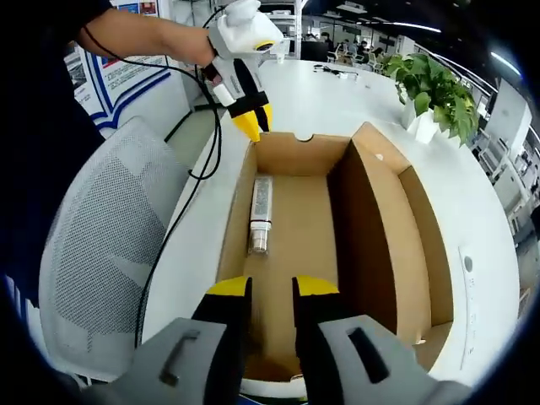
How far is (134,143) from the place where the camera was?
231 mm

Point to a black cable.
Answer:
(188, 202)

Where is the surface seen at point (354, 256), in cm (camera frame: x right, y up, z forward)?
(10.8, -7.3, 20.2)

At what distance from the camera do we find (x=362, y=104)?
54.9 centimetres

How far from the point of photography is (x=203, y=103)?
2.079 meters

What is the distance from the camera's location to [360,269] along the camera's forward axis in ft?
0.590

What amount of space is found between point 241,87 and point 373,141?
0.218 meters

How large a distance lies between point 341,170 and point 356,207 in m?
0.085

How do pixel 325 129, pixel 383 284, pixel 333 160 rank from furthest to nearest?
1. pixel 325 129
2. pixel 333 160
3. pixel 383 284

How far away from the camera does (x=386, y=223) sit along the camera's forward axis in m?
0.157

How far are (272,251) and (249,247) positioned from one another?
3.1cm

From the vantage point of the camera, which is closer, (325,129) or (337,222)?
(337,222)

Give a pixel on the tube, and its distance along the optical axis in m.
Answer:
(260, 215), 0.234 m

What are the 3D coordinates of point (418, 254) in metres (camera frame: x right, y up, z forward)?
(0.207, -0.077, 0.175)

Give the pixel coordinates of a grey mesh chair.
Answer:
(110, 253)

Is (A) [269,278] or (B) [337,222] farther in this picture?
(B) [337,222]

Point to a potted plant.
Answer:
(434,89)

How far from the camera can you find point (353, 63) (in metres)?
3.703

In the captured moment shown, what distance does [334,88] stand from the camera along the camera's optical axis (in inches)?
25.68

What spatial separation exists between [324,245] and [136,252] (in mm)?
294

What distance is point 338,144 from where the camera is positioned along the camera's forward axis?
0.250 m
